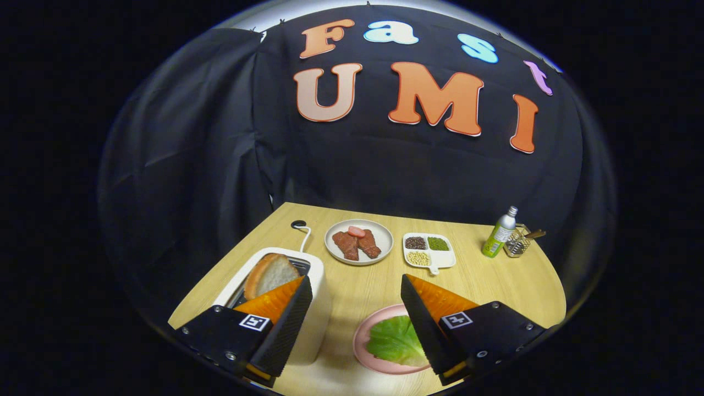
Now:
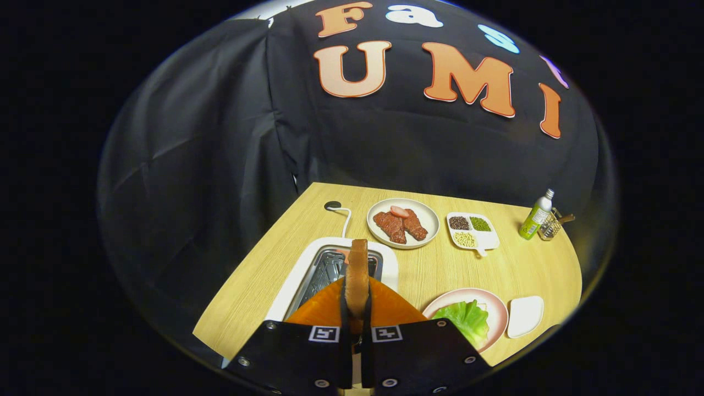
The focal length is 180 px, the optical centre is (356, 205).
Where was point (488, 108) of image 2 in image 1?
[452, 128]
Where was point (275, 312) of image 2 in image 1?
[221, 300]
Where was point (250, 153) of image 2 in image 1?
[230, 171]
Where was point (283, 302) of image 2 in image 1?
[230, 292]
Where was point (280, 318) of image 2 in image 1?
[224, 305]
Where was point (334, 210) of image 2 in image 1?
[298, 228]
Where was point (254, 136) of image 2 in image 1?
[235, 154]
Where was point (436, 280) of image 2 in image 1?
[382, 294]
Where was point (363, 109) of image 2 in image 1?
[332, 133]
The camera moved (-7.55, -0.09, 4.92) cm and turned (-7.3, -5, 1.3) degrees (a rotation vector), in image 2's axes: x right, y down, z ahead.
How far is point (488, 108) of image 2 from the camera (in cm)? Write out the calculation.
Match in image 1: (452, 128)
Lens distortion: too large to triangulate
Estimated depth ~ 42.8 cm
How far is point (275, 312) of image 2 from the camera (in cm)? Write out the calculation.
Match in image 1: (221, 300)
Lens distortion: too large to triangulate
Estimated depth ~ 14.0 cm
